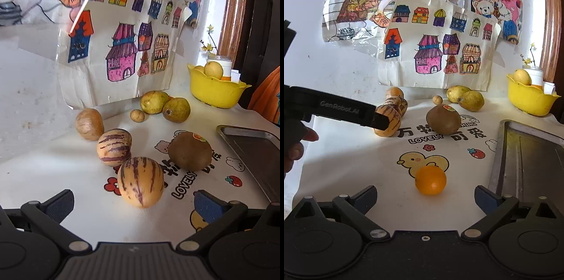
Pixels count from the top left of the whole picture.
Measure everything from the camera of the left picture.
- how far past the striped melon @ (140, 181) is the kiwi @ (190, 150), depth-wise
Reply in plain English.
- From the camera, the kiwi @ (190, 150) is more distant than the striped melon @ (140, 181) by 7.3 cm.
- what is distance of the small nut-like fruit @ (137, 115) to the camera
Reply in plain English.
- In camera coordinates, the small nut-like fruit @ (137, 115) has a depth of 36.5 cm.
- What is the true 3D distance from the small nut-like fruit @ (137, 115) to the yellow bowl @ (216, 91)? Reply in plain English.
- The small nut-like fruit @ (137, 115) and the yellow bowl @ (216, 91) sit about 28.0 cm from each other.
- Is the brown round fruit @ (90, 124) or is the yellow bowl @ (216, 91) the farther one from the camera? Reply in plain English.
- Out of the brown round fruit @ (90, 124) and the yellow bowl @ (216, 91), the one further from the camera is the yellow bowl.
